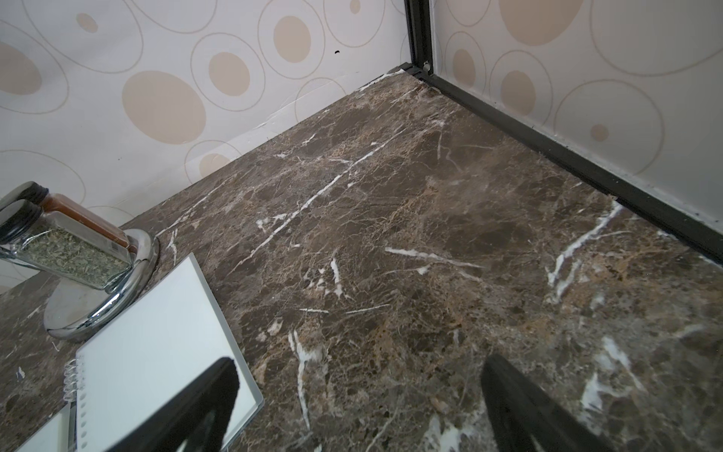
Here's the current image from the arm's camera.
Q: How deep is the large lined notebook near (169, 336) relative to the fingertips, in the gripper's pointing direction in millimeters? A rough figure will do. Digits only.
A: 119
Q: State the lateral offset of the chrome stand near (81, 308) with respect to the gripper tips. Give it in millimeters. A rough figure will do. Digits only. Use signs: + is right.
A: -337
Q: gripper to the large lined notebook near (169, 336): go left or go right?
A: left
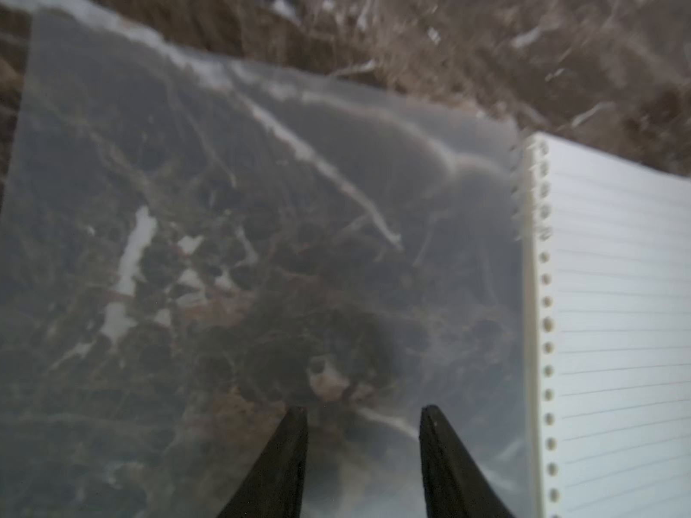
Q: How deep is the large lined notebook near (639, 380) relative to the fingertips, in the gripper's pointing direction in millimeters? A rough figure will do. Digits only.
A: 49
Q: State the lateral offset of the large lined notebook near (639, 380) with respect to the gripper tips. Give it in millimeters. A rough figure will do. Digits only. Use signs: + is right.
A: 150
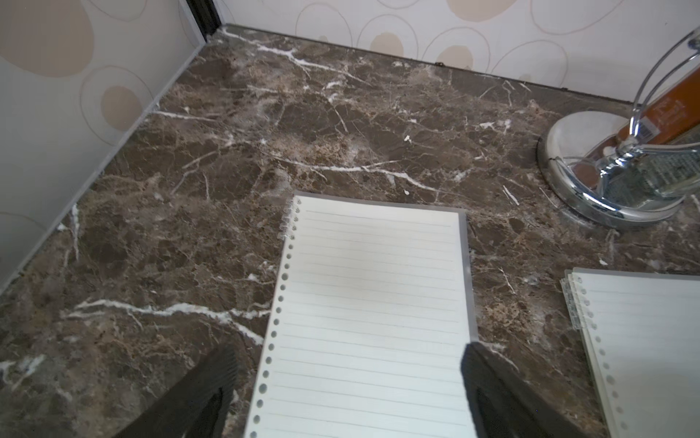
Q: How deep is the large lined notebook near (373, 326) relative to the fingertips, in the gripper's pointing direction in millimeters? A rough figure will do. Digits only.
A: 95
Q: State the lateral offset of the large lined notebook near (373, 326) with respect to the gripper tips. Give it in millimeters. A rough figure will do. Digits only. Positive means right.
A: 24
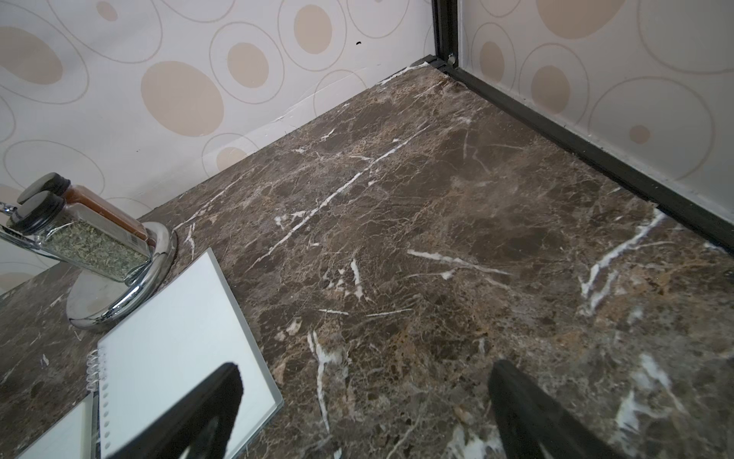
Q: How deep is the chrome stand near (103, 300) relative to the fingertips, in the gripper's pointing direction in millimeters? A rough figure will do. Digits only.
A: 178
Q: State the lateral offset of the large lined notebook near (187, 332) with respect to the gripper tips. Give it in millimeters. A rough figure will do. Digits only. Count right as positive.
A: -185
